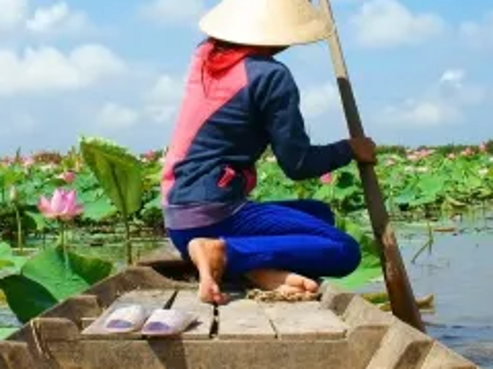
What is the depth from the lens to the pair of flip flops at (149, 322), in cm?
364.1
